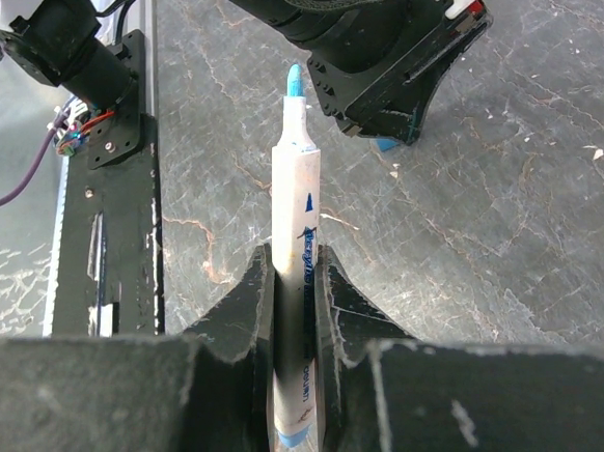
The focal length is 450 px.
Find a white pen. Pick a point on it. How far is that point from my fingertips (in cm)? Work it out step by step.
Where the fingertips would meet: pixel (298, 255), depth ≈ 15.0 cm
White pen: pixel (294, 153), depth ≈ 10.9 cm
Forward = object depth - fingertip depth = 10.9 - 15.0 = -4.1 cm
Right of the fingertips ≈ -0.1 cm
Down from the fingertips ≈ -2.9 cm
Distance = √(forward² + right² + down²) = √((-4.1)² + (-0.1)² + (-2.9)²) = 5.0 cm
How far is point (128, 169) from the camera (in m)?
0.46
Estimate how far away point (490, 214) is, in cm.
28.9
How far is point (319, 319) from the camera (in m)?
0.09
